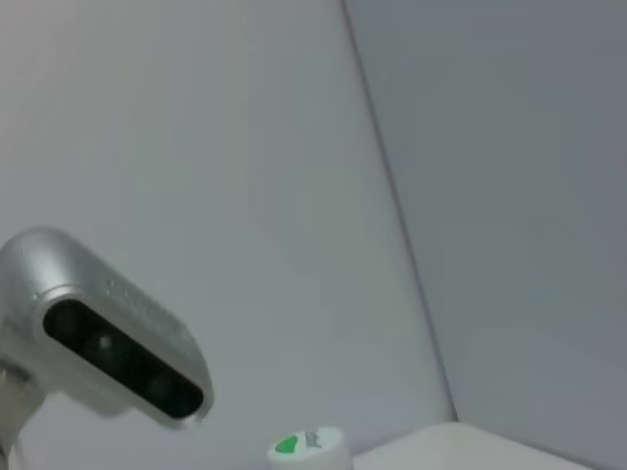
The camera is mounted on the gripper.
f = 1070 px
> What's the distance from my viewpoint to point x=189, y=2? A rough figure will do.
Roughly 0.85 m from the viewpoint.
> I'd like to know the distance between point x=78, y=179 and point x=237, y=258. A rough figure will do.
Approximately 0.14 m.
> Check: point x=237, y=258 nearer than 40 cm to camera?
No
